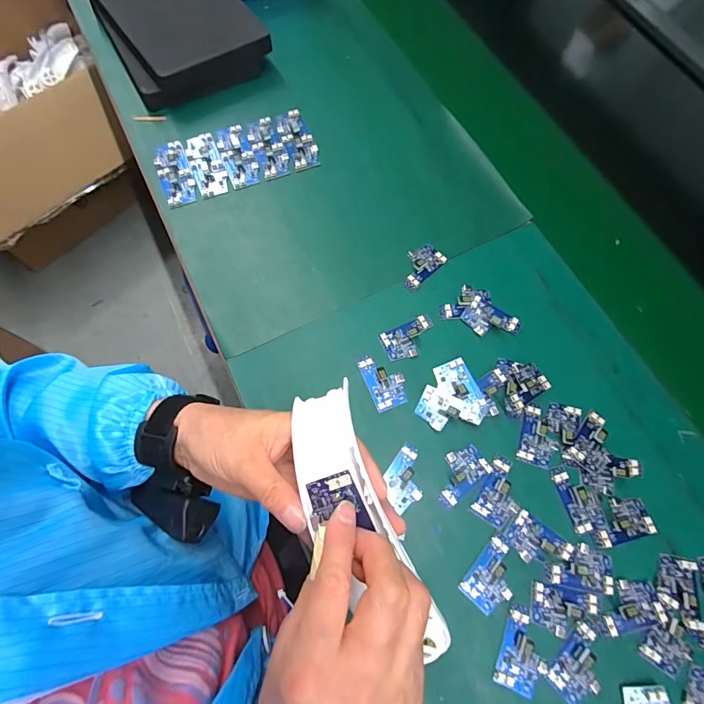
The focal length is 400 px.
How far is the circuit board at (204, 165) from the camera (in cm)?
47.2
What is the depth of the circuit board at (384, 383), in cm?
39.1
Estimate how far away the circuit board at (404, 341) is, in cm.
41.0
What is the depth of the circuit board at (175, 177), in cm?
46.6
